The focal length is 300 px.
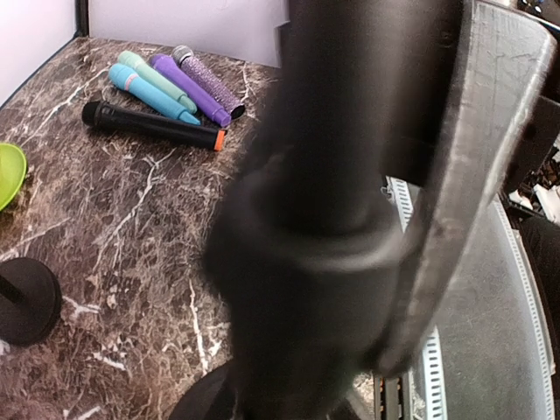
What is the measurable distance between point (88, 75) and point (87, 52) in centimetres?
12.0

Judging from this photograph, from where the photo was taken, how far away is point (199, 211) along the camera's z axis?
404mm

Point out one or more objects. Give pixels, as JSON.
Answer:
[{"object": "collar", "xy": [297, 220]}]

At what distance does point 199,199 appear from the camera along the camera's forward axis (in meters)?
0.414

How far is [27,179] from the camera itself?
34.4cm

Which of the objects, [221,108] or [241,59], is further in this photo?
[241,59]

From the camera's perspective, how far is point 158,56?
0.528 metres

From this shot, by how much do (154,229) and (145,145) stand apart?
0.155 m

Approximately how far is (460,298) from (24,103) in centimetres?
88.9

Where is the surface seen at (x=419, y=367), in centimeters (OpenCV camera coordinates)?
(20.6, 22.0, 34.9)

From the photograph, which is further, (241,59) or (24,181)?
(241,59)

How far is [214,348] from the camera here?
30.7 cm

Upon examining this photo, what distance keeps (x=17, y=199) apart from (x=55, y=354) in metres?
0.229

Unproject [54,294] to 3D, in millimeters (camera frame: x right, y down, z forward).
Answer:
(-247, 94, 269)

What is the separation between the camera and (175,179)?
421 mm

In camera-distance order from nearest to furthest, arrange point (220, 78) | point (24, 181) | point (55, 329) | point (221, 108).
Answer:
1. point (55, 329)
2. point (24, 181)
3. point (221, 108)
4. point (220, 78)

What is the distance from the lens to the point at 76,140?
0.409 m

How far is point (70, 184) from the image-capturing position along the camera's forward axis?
1.197 ft
